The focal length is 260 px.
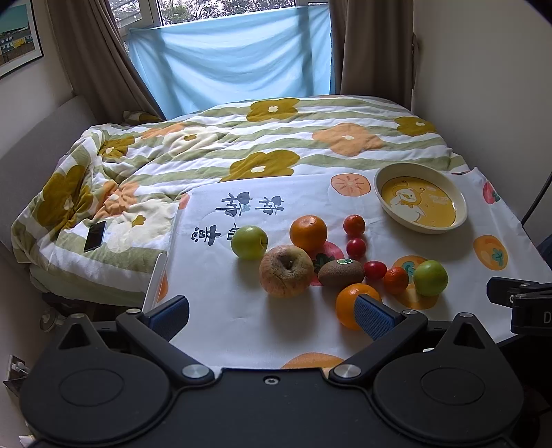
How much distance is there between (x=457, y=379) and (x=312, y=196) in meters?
0.461

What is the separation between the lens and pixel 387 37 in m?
1.053

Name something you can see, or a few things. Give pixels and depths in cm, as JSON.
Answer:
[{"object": "kiwi", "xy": [341, 272], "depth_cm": 33.3}, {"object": "black phone", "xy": [95, 235], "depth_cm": 76.1}, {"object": "wrinkled apple", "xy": [286, 271], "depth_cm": 32.1}, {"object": "floral quilt", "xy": [241, 145], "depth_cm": 103.4}]

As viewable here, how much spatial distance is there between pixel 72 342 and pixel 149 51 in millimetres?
1836

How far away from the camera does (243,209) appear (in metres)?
0.488

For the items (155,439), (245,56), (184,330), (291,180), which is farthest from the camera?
(245,56)

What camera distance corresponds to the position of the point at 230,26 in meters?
1.156

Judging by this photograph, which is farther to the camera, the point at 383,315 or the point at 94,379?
the point at 383,315

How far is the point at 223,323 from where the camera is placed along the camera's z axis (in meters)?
0.338

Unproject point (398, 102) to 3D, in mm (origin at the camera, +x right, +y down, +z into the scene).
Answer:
(827, -894, 1353)

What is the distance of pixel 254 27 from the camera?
1.173 metres

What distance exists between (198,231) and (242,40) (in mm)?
1451

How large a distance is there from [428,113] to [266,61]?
3.433 ft

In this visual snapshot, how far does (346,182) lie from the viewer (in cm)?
50.8

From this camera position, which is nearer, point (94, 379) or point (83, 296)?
point (94, 379)

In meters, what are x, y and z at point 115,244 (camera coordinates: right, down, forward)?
(-0.498, 0.016, 0.714)

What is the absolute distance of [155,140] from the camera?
1.103 metres

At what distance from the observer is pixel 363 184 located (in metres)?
0.499
